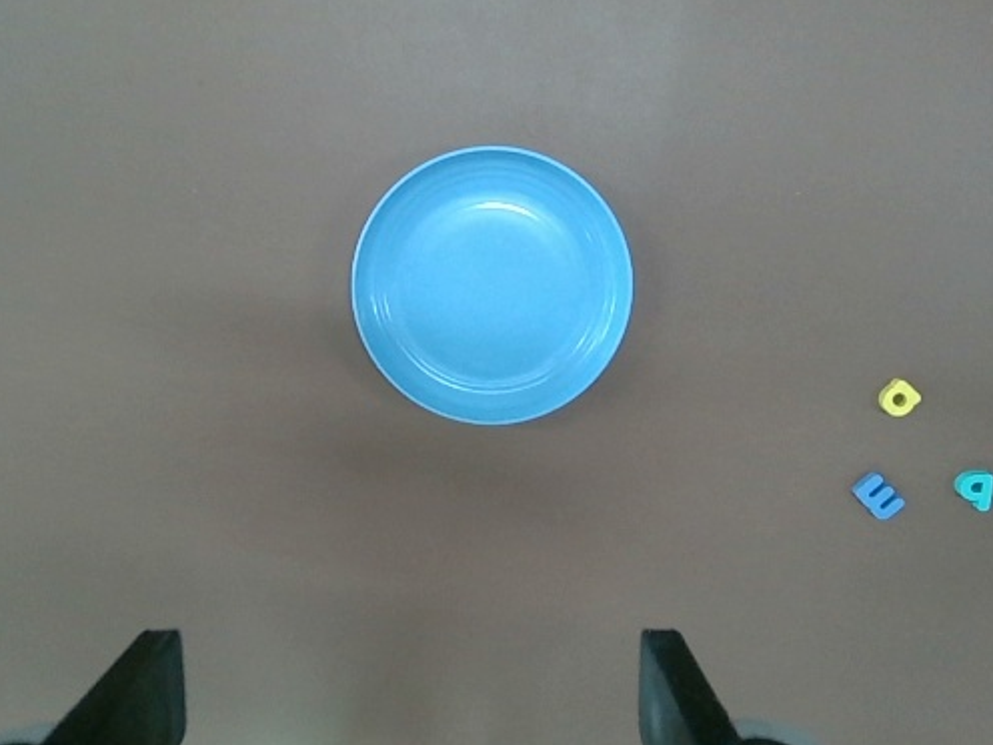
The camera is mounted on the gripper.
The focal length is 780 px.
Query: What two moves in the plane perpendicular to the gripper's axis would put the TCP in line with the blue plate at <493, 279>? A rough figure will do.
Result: Right 0.03 m, up 0.08 m
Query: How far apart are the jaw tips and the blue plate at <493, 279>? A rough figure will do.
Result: About 0.41 m
